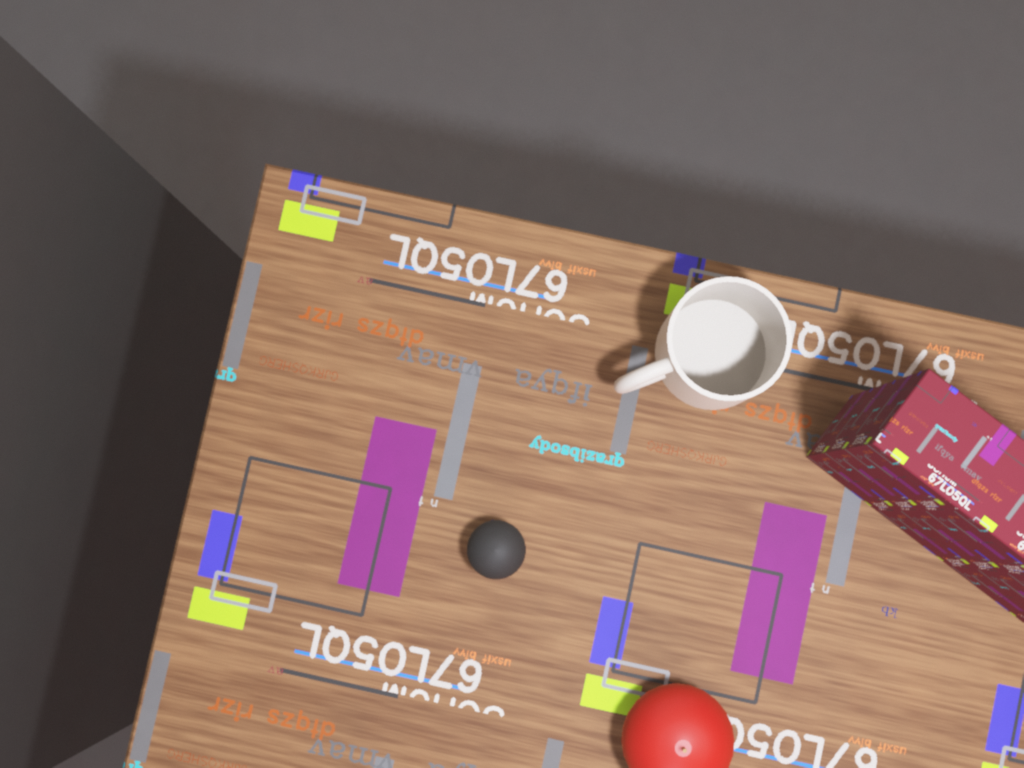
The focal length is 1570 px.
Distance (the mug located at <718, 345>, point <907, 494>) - 19.4 cm
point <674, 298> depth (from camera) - 108.5 cm
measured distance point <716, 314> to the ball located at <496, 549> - 22.3 cm
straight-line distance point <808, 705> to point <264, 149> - 103.9 cm
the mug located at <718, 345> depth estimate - 107.8 cm
